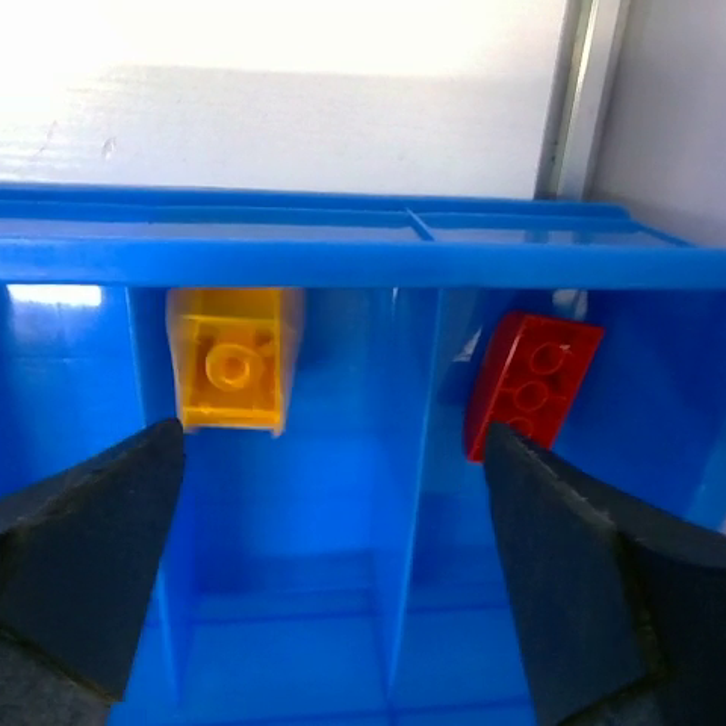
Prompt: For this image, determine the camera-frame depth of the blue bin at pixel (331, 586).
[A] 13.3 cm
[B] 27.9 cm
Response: [B]

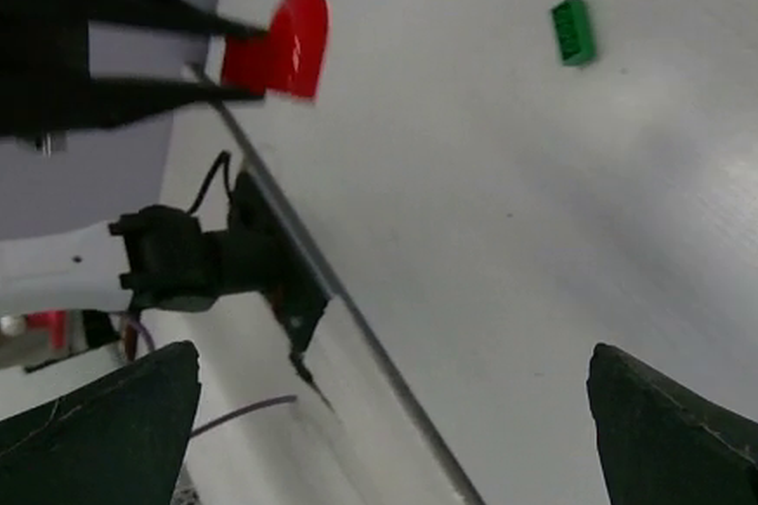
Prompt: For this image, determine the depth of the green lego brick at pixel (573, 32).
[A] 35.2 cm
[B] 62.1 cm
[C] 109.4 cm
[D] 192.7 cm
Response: [A]

